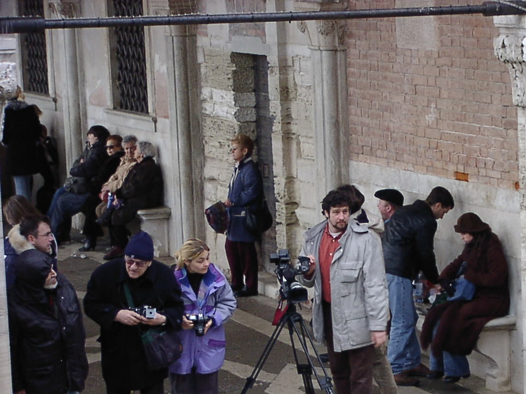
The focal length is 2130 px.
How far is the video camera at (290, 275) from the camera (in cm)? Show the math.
Endpoints: (286, 249), (286, 301)
Physical size ≈ 31.0 cm
Apparent size = 301 - 249 = 52 px
Depth = focal length × physical size / apparent size = 2130 × 31.0 / 52 = 1269.8 cm
